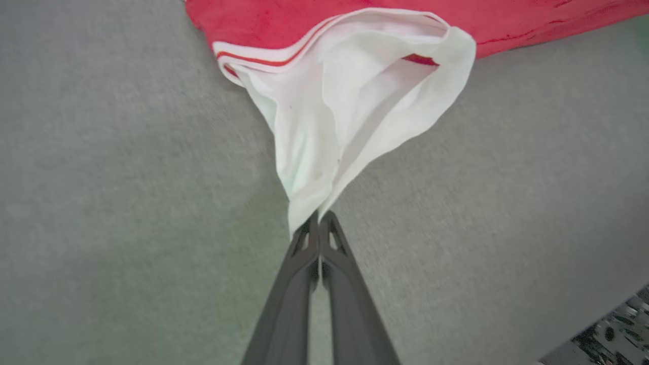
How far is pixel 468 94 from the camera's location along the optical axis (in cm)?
19.5

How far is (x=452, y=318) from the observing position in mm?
166

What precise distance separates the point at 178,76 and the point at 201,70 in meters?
0.017

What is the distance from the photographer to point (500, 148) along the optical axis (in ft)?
0.617

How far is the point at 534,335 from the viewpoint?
0.565 ft

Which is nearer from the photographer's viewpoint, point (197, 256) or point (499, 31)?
point (197, 256)

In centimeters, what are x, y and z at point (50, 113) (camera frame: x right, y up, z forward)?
(-19.5, 4.5, 16.9)

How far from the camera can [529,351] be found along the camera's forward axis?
170 mm

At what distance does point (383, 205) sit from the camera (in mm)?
170

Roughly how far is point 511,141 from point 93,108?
313 mm

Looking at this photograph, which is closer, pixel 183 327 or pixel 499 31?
pixel 183 327

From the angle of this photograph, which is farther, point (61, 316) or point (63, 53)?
point (63, 53)

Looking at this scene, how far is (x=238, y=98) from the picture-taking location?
0.178 meters

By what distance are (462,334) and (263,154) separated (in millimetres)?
185

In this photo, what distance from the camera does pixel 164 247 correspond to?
15.2 centimetres

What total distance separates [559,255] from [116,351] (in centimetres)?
31.1

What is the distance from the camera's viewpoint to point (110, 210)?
154 mm

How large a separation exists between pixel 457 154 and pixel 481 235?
0.061 meters

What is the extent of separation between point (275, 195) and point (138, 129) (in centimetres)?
10.6

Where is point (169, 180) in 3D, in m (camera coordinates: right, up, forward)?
(-0.099, -0.003, 0.161)

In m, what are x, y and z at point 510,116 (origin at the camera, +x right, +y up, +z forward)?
(0.153, 0.048, 0.195)
